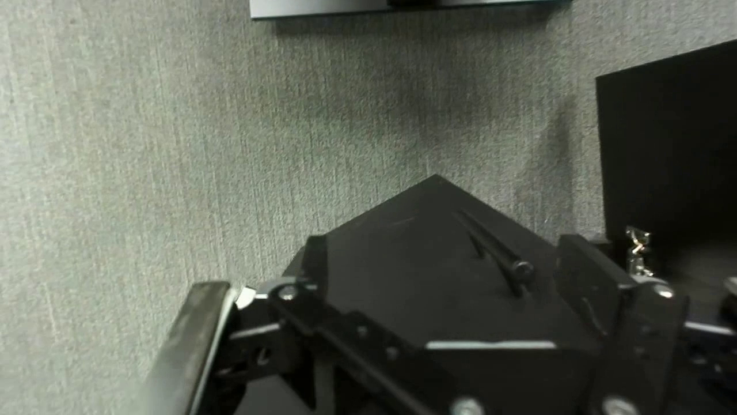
### Find the distance between the surface at (53, 360) and the camera. Measure in inches.
41.2 inches.

### Give me the depth of the surface at (455, 168). Measure in inches.
37.3 inches.

### Can you estimate how far the surface at (156, 323) is from the surface at (208, 249)? Measure in inches.
9.1 inches.

### what depth is the surface at (28, 297) at
Measure in inches.
40.5 inches.

